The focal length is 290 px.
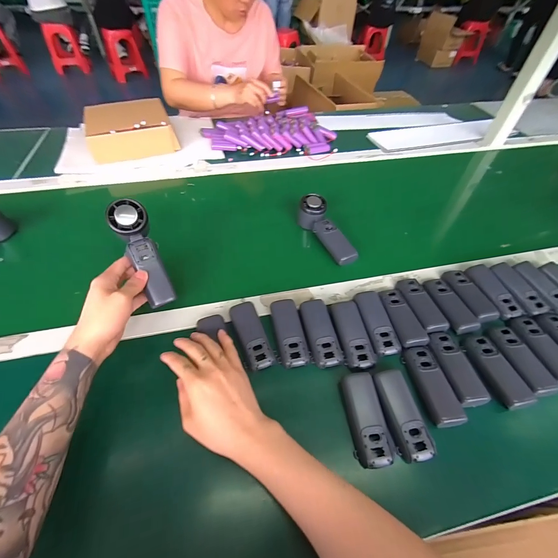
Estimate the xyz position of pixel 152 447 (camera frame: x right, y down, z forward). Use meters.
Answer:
(-0.186, 0.248, 0.422)

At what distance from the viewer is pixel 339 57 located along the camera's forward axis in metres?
1.620

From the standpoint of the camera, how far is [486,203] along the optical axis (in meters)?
0.934

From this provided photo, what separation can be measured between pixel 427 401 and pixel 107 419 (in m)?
0.431

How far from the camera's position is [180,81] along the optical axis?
2.909 ft

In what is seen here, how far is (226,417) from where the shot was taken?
0.307 metres

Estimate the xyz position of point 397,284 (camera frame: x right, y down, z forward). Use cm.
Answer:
(20.6, 0.9, 50.1)

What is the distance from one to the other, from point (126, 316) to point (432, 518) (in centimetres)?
69.6

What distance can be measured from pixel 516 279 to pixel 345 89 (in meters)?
1.120

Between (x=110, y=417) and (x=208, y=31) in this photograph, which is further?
(x=208, y=31)

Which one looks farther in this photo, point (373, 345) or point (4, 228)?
point (4, 228)

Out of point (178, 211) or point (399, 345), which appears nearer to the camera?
point (399, 345)

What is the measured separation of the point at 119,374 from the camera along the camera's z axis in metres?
0.415

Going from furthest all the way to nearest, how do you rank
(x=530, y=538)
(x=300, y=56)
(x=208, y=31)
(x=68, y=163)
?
(x=300, y=56)
(x=208, y=31)
(x=68, y=163)
(x=530, y=538)

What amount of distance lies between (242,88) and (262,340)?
78.8 centimetres

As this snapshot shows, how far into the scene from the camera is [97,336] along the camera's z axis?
35.1cm

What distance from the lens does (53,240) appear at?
676 mm

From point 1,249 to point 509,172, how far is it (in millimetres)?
1309

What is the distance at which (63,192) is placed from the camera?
0.677 metres

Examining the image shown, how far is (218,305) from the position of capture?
1.556ft

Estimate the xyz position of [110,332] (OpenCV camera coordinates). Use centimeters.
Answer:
(-21.4, 6.8, 36.4)

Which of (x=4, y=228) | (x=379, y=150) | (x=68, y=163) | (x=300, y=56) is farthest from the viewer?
(x=300, y=56)

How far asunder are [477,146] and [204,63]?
90.4 centimetres
